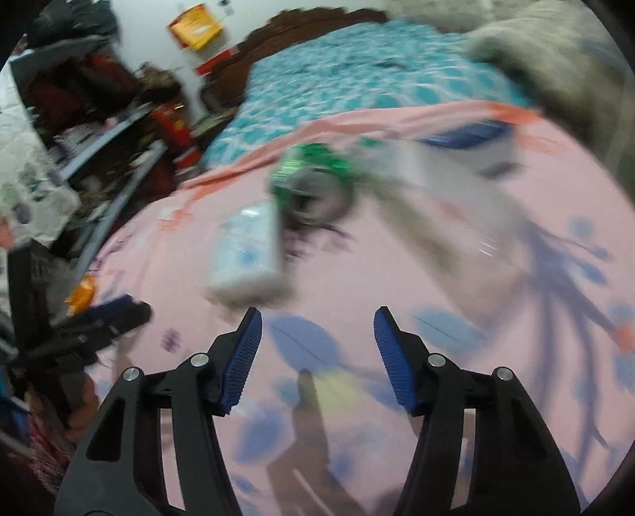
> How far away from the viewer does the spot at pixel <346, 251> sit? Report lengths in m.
Roughly 0.204 m.
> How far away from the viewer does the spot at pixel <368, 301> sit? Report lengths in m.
Roughly 0.166 m.
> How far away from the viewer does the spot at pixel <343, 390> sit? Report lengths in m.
Roughly 0.132 m.
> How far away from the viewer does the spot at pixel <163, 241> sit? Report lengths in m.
Roughly 0.365 m.
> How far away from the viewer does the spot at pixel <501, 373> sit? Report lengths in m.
Roughly 0.057 m.
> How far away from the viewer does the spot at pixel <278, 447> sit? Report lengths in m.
Roughly 0.118 m.
